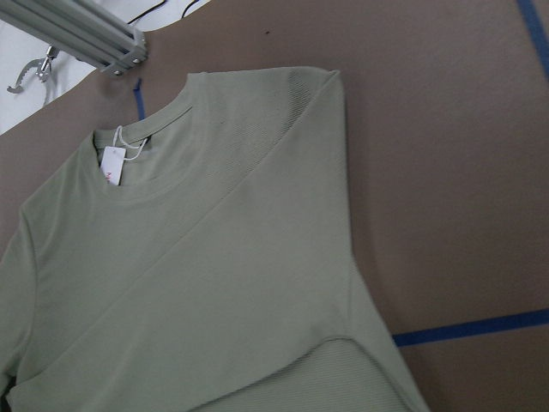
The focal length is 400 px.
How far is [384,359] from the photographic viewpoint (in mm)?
320

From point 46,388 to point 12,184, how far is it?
0.997ft

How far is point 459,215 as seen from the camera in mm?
312

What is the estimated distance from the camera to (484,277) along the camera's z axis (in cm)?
29.8

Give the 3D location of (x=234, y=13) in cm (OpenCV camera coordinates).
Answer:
(-4.6, -21.4, 44.4)

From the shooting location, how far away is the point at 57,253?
20.95 inches

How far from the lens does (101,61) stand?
486 millimetres

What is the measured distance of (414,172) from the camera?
0.332 m

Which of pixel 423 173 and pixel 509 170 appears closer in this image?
pixel 509 170

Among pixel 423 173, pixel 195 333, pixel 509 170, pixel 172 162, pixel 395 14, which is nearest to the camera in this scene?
pixel 509 170

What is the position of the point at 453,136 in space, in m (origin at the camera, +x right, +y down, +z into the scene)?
(0.144, -0.055, 0.322)

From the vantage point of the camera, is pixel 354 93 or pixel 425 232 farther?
pixel 354 93

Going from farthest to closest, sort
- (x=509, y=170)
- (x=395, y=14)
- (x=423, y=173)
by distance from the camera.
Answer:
(x=395, y=14), (x=423, y=173), (x=509, y=170)

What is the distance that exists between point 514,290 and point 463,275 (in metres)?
0.035

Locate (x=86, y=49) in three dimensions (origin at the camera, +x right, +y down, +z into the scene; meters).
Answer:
(-0.218, -0.178, 0.455)

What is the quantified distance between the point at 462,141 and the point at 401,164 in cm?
5.0

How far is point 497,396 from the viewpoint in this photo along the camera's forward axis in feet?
0.930

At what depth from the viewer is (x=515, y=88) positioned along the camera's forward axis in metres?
0.305

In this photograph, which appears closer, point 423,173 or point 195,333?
point 423,173

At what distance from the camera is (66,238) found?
1.731 feet

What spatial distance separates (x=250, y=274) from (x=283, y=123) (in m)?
0.153

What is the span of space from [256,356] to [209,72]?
0.308 m

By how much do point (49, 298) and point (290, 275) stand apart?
14.09 inches
